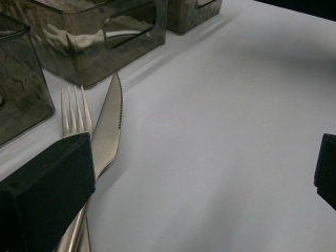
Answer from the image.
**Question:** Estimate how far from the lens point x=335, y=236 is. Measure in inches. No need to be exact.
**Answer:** 6 in

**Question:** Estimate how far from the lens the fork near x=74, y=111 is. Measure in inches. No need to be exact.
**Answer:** 9 in

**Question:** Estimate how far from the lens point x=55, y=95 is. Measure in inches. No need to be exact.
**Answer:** 9 in

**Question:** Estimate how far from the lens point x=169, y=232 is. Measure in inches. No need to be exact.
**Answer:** 6 in

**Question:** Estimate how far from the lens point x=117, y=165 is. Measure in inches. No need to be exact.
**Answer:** 7 in

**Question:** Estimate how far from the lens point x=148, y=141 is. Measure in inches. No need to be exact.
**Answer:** 8 in

